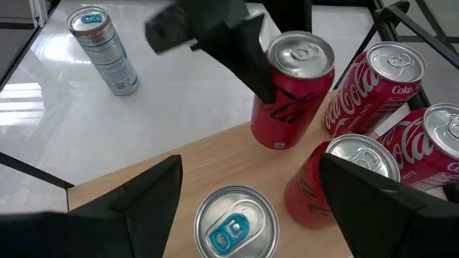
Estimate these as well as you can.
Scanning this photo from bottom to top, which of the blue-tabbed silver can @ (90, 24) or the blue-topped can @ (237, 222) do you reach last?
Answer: the blue-tabbed silver can
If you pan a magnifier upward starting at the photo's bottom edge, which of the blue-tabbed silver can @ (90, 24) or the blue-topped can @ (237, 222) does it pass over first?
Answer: the blue-topped can
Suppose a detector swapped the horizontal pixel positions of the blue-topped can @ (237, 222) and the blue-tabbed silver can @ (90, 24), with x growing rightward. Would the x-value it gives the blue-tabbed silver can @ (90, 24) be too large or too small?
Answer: too large
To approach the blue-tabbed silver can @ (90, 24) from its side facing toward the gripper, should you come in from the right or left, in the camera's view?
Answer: right
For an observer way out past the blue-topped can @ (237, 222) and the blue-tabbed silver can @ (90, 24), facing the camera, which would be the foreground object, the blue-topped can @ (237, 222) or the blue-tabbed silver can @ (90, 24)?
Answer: the blue-tabbed silver can
